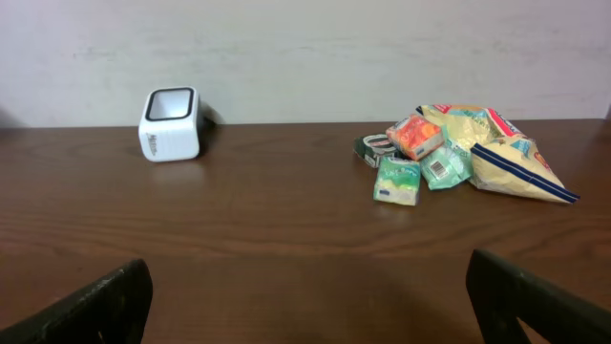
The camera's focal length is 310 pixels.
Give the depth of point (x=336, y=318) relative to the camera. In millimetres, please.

Around 258 millimetres.

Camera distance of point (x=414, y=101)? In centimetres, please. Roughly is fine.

Around 59 centimetres.

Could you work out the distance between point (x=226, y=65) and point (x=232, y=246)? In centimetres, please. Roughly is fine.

~36 centimetres

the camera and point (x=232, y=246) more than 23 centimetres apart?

yes

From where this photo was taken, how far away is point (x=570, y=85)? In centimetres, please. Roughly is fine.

The depth is 56 centimetres.

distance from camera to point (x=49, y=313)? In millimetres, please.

Point (x=49, y=313) sits about 65 millimetres away.

